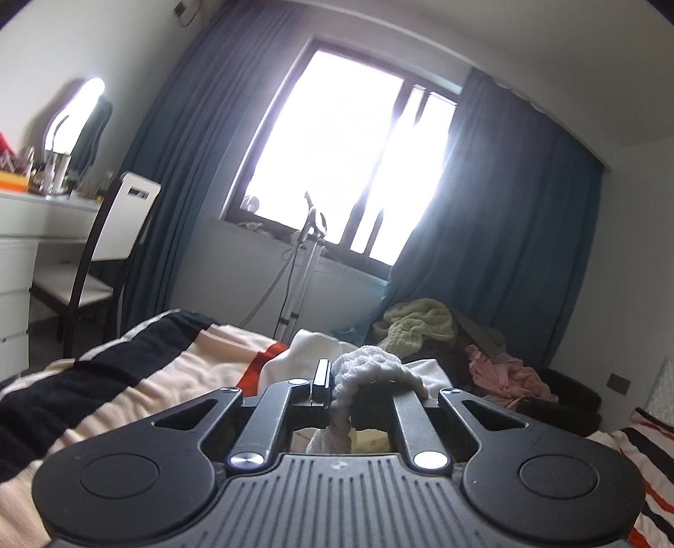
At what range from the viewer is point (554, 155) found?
5.400ft

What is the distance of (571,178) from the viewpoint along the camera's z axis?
166.6 centimetres

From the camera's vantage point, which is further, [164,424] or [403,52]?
[403,52]

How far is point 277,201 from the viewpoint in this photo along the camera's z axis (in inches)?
72.86

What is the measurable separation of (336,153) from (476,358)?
1.450 metres

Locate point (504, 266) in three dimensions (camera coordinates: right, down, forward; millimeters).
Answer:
(943, -162, 1677)

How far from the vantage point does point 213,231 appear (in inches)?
69.34

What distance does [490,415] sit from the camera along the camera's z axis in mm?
78

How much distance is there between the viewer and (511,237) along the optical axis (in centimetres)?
167.5

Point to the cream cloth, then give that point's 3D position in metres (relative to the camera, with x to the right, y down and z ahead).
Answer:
(311,350), at (-0.058, 0.099, 0.547)

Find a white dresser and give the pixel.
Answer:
[25,235]

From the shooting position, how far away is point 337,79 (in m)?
1.799

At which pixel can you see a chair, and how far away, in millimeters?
[113,252], 1058 millimeters

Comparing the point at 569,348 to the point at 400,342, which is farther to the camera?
the point at 569,348

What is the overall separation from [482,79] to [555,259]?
130.8cm

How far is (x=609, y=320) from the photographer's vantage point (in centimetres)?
144.5

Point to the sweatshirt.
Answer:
(371, 366)

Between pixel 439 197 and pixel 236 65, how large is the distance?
161.5 cm

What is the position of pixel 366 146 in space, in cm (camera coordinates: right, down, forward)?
(13.5, -94.4, 184.3)

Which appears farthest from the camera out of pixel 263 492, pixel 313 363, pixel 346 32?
pixel 346 32

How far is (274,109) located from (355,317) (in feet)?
4.720

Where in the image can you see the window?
[337, 160]
